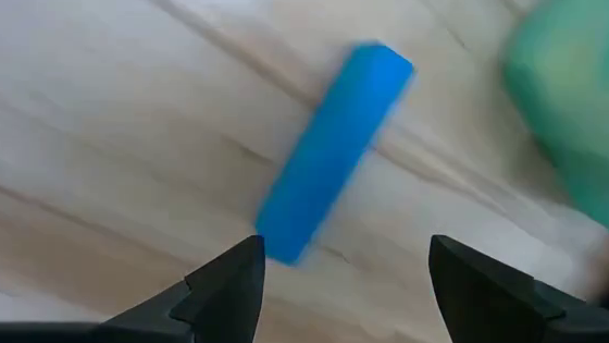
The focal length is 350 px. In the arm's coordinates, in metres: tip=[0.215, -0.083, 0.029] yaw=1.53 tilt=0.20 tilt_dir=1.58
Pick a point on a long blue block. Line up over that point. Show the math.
Long blue block: at (367, 87)
Spot straight below the gripper: (325, 212)
Gap right in the picture: about 0.014 m
Gap up in the picture: about 0.047 m
Picture right, in the arm's axes = (cos(yaw), sin(yaw)) = (cos(1.53), sin(1.53)) = (0.041, 0.999)
Picture up, in the arm's axes = (-sin(yaw), cos(yaw)) = (-0.999, 0.041)
Move = gap right * picture right + gap up * picture up = 0.014 * (0.041, 0.999) + 0.047 * (-0.999, 0.041) = (-0.046, 0.016) m
New position = tip + move = (0.215, -0.083) + (-0.046, 0.016) = (0.169, -0.067) m
Length of the move = sqrt((-0.046)^2 + 0.016^2) = 0.049 m
Already lined up (within 0.02 m)? 0.049 >= 0.02, so no
